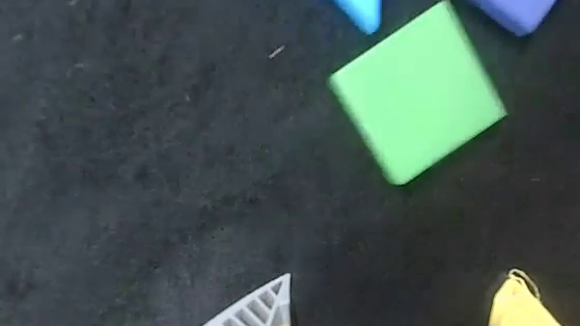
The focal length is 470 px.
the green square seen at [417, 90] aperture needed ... 3.6 centimeters
